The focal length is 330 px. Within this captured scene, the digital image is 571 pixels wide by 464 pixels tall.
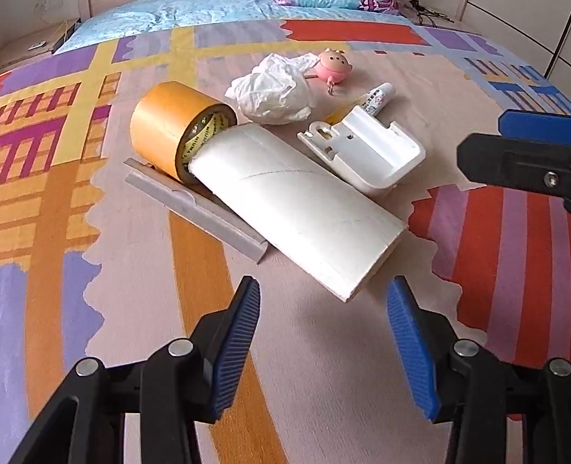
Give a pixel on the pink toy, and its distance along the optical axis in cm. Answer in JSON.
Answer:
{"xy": [335, 65], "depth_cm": 23.5}

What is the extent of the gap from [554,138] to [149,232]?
220mm

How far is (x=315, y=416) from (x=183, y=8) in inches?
62.11

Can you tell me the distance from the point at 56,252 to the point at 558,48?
2.109m

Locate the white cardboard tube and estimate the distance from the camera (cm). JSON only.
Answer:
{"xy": [294, 207], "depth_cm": 13.7}

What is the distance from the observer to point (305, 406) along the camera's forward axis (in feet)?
0.392

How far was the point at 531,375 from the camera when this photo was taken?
0.064 m

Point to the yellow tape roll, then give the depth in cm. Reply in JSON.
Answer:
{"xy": [174, 127], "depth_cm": 14.8}

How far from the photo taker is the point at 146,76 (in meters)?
0.247

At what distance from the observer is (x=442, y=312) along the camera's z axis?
14.5 cm

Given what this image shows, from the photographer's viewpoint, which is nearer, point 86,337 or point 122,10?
point 86,337

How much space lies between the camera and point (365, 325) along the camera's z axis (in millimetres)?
141

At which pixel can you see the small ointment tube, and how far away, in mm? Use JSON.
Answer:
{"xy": [378, 100], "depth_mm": 225}

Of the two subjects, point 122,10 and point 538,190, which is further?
point 122,10

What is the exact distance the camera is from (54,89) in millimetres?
237

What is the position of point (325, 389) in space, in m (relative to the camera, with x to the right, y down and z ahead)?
(0.015, 0.065, 0.124)

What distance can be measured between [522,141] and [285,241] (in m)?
0.099

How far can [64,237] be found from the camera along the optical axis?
6.09 inches

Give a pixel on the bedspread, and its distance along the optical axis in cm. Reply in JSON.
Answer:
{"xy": [48, 266], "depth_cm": 14.3}

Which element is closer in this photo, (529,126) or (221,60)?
(529,126)

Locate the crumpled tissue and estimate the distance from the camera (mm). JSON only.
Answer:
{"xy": [276, 92], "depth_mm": 181}

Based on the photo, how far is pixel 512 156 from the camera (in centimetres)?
8.9

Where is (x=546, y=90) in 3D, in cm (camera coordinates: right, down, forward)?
(35.6, -19.1, 31.7)
